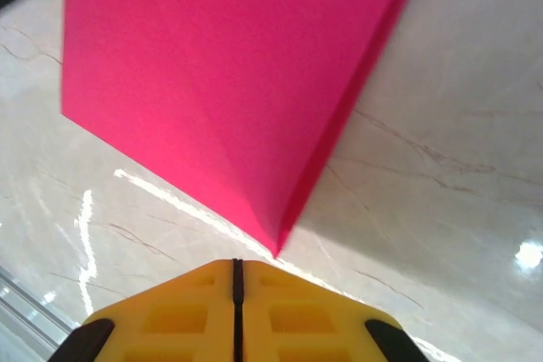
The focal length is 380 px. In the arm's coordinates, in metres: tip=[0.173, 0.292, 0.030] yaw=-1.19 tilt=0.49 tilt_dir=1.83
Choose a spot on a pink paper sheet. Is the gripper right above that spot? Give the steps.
Pink paper sheet: pixel (226, 32)
Spot straight below the gripper: (274, 231)
Offset right in the picture ≈ -0.014 m
Offset up in the picture ≈ 0.057 m
Picture right, in the arm's axes = (cos(yaw), sin(yaw)) = (cos(-1.19), sin(-1.19)) = (0.372, -0.928)
Picture up, in the arm's axes = (-sin(yaw), cos(yaw)) = (0.928, 0.372)
Move = offset right * picture right + offset up * picture up = -0.014 * (0.372, -0.928) + 0.057 * (0.928, 0.372) = (0.048, 0.034) m
Goal = tip + move = (0.173, 0.292) + (0.048, 0.034) = (0.221, 0.326) m
Distance to move = sqrt(0.048^2 + 0.034^2) = 0.059 m
Lined up (within 0.02 m)? 0.059 >= 0.02, so no
